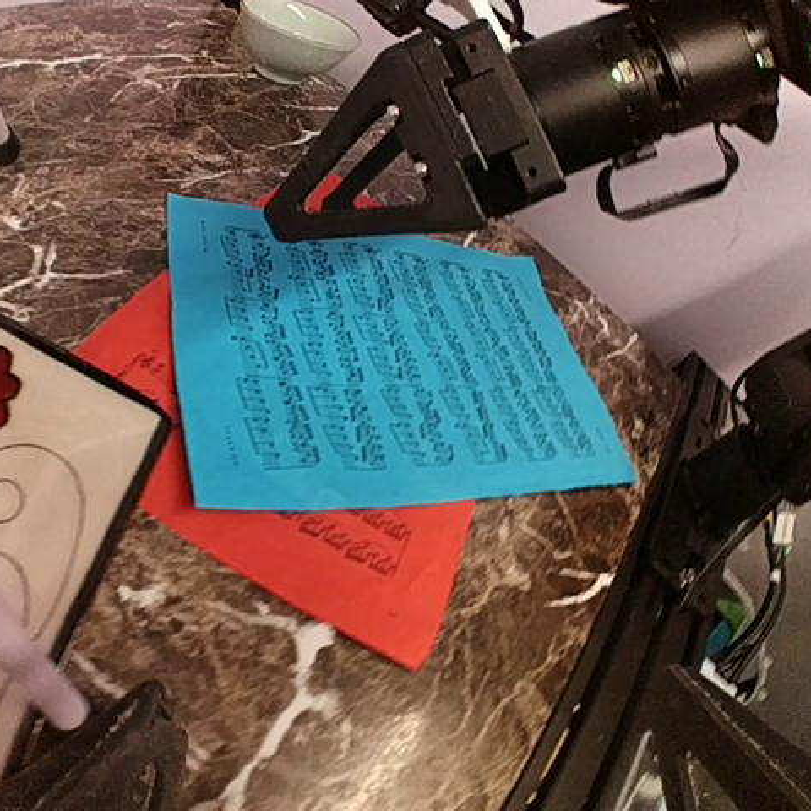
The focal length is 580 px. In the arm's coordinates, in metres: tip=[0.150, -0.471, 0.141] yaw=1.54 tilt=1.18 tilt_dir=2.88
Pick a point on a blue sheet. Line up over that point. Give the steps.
Blue sheet: pixel (391, 370)
Going straight down, the gripper lands at: (250, 758)
Gap right in the picture ≈ 0.050 m
Gap up in the picture ≈ 0.209 m
Picture right, in the arm's axes = (cos(yaw), sin(yaw)) = (cos(1.54), sin(1.54)) = (0.031, 1.000)
Picture up, in the arm's axes = (-sin(yaw), cos(yaw)) = (-1.000, 0.031)
Move = gap right × picture right + gap up × picture up = 0.050 × (0.031, 1.000) + 0.209 × (-1.000, 0.031) = (-0.207, 0.056) m
Target = tip + move = (0.150, -0.471) + (-0.207, 0.056) = (-0.057, -0.415) m
Length of the move = √((-0.207)² + 0.056²) = 0.214 m
Already lined up (within 0.02 m)? 0.214 ≥ 0.02, so no
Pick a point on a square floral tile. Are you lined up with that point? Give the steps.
Square floral tile: pixel (38, 448)
Going straight down, the gripper lands at: (250, 758)
Gap right in the picture ≈ -0.106 m
Gap up in the picture ≈ 0.096 m
Picture right, in the arm's axes = (cos(yaw), sin(yaw)) = (cos(1.54), sin(1.54)) = (0.031, 1.000)
Picture up, in the arm's axes = (-sin(yaw), cos(yaw)) = (-1.000, 0.031)
Move = gap right × picture right + gap up × picture up = -0.106 × (0.031, 1.000) + 0.096 × (-1.000, 0.031) = (-0.099, -0.103) m
Target = tip + move = (0.150, -0.471) + (-0.099, -0.103) = (0.051, -0.574) m
Length of the move = √((-0.099)² + (-0.103)²) = 0.143 m
Lined up (within 0.02 m)? 0.143 ≥ 0.02, so no
